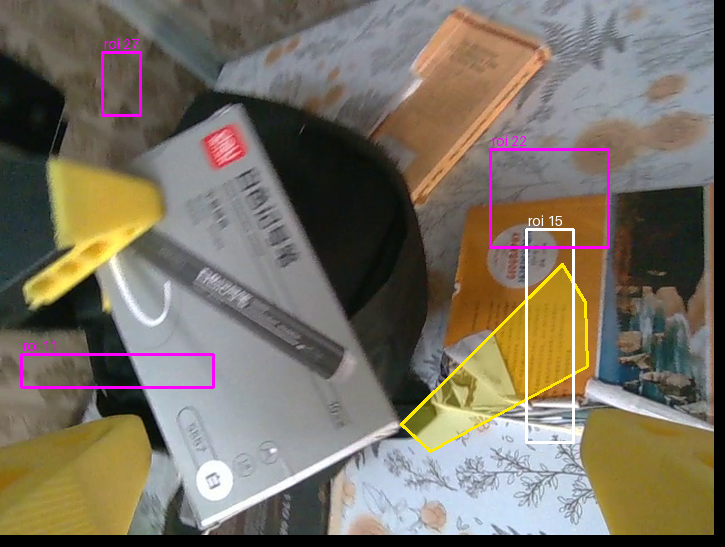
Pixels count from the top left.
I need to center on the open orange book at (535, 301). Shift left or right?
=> right
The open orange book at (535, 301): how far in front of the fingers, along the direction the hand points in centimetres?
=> 18.9
